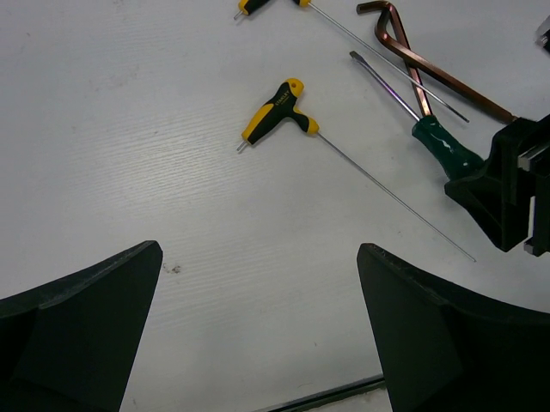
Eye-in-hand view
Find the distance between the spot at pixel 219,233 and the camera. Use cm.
30.8
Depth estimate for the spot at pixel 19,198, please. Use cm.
30.0
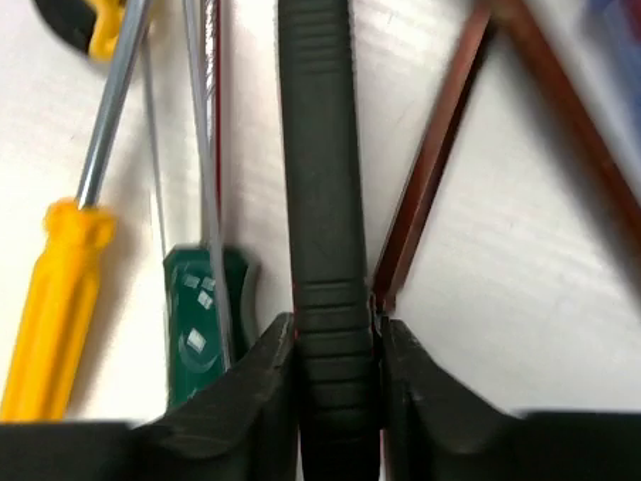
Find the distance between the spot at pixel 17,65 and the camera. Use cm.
15.6
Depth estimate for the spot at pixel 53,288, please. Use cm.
14.2
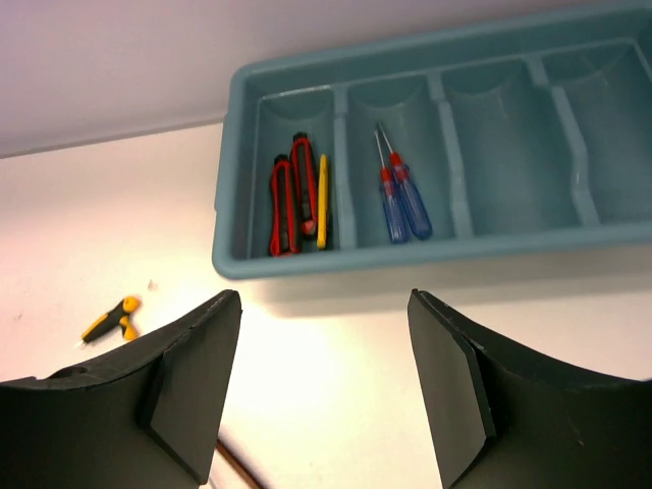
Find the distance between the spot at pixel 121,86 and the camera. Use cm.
57.9
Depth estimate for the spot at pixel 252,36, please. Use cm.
51.7
